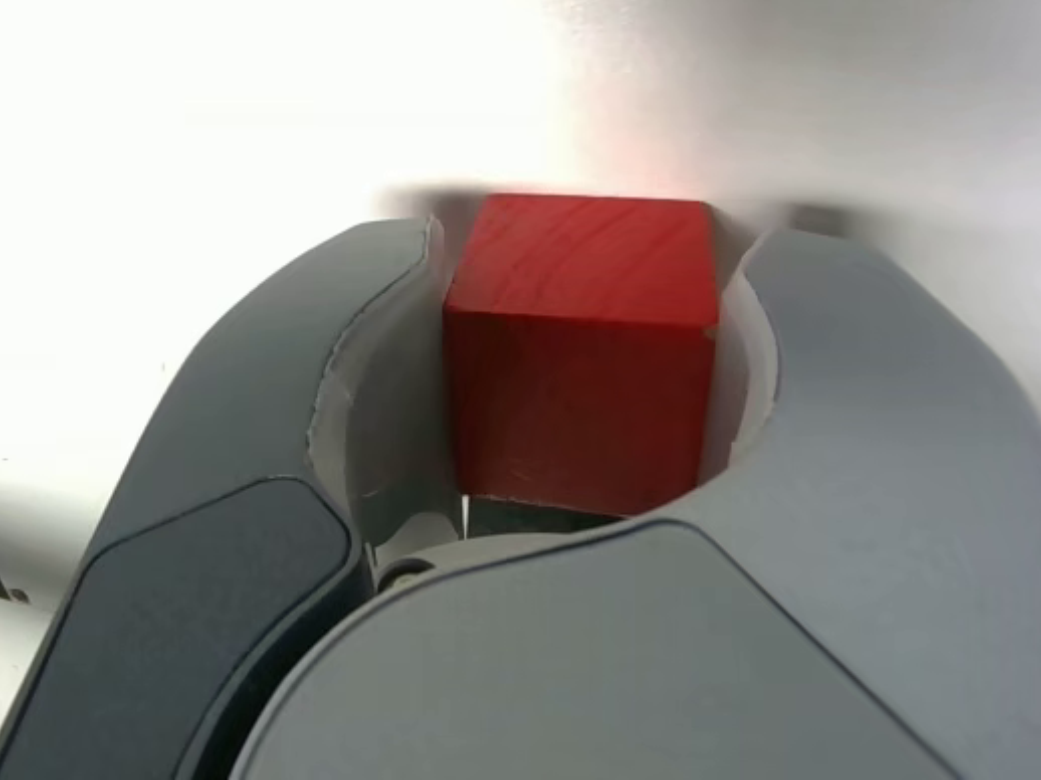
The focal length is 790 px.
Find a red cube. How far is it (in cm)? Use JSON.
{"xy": [583, 298], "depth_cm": 11.6}
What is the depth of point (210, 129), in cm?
15.6
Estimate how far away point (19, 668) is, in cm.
31.9
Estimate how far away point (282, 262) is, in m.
0.170
